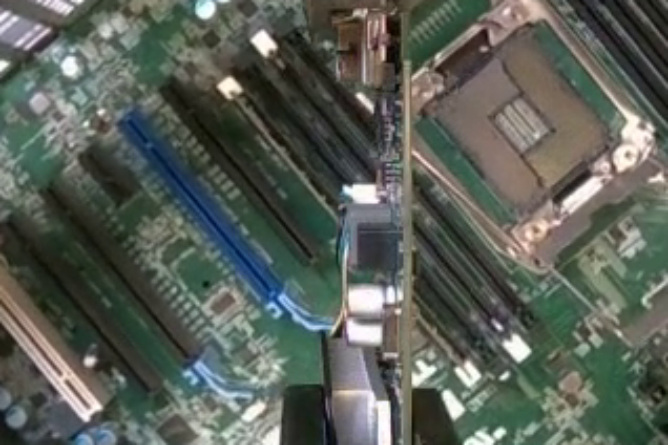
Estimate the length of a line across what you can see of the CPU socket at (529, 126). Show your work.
Real span ≈ 8.2 cm
Endpoints: (452, 44), (600, 202)
Span in the image = √((600 - 452)² + (202 - 44)²) = 216 px
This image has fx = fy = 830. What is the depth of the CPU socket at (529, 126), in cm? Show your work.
Distance from the camera = focal length · real span / span in the image = 830 · 8.2 / 216 = 31.5 cm
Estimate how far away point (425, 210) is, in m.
0.320
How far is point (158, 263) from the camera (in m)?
0.325
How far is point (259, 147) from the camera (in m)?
0.323
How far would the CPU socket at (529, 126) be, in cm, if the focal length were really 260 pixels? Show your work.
Distance from the camera = focal length · real span / span in the image = 260 · 8.2 / 216 = 9.9 cm
